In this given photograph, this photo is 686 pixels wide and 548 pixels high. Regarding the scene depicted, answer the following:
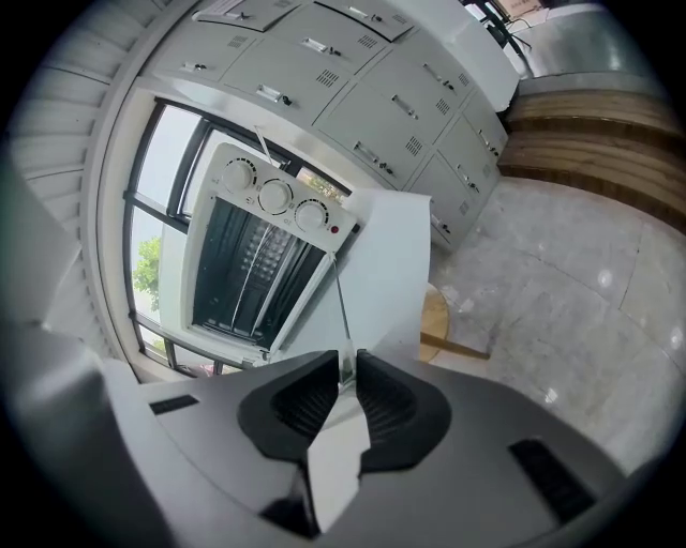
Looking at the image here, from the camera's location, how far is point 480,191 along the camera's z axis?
2.375 feet

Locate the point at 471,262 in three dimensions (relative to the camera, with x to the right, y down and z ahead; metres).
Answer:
(0.676, -0.052, 0.751)

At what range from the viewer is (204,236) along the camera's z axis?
22.2cm

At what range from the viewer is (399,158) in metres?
0.583

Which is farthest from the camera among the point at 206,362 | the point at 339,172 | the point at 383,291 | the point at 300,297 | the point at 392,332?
the point at 206,362

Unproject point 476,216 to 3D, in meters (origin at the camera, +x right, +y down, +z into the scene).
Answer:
(0.780, -0.334, 0.790)

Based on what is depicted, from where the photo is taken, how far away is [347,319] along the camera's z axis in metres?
0.208

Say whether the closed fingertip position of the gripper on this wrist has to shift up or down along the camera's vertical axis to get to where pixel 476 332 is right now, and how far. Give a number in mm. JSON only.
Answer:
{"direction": "down", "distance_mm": 226}

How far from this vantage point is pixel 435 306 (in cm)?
54.7

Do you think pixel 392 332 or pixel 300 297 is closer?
pixel 392 332

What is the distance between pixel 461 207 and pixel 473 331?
0.648 meters

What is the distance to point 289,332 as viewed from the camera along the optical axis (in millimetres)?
360

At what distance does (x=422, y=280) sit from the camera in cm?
14.3

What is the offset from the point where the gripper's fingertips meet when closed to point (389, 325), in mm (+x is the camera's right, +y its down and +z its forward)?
(49, 0, 45)

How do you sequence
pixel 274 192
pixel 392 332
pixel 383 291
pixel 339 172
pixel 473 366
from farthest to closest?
pixel 339 172 → pixel 473 366 → pixel 274 192 → pixel 383 291 → pixel 392 332

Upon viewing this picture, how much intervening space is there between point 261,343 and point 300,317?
163 mm

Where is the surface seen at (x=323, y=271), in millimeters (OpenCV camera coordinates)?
(-44, -2, 304)

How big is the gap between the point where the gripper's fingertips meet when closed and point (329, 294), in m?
0.180

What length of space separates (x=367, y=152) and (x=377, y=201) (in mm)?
430

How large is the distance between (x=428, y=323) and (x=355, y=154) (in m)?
0.698

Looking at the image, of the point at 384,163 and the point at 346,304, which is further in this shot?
the point at 384,163

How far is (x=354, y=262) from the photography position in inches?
10.30

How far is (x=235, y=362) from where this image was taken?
192.2 centimetres

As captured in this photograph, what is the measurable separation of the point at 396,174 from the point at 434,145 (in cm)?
26.1

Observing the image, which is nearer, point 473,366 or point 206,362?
point 473,366

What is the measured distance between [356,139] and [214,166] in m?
0.550

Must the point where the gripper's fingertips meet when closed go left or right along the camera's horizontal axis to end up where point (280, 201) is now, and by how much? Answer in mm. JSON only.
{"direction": "left", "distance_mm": 89}
